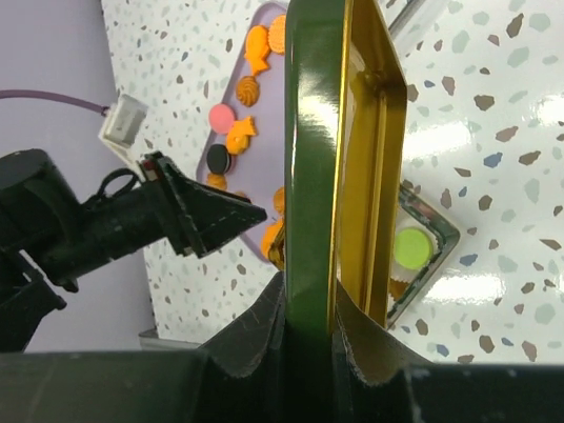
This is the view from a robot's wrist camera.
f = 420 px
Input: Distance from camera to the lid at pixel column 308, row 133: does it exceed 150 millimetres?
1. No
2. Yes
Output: 1
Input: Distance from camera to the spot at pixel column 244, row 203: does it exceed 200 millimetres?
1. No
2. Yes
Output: 2
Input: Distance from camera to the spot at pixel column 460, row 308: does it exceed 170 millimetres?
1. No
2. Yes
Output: 2
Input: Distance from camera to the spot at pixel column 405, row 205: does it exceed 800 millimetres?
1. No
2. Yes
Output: 1
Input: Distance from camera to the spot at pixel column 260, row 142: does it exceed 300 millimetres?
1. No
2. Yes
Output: 2
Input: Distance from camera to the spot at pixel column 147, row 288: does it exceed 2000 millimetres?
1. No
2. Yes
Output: 1
